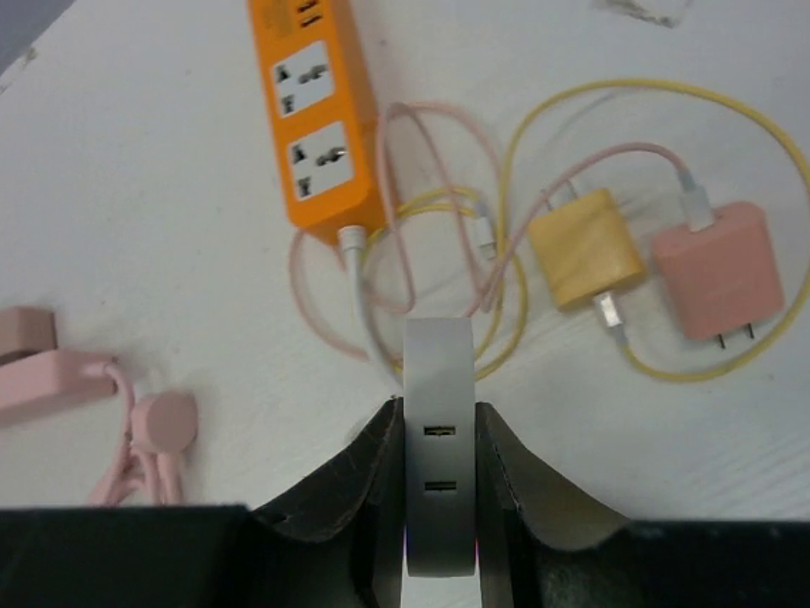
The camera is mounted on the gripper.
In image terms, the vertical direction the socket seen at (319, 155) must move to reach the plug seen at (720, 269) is down.
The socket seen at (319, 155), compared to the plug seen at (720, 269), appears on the left side in the image.
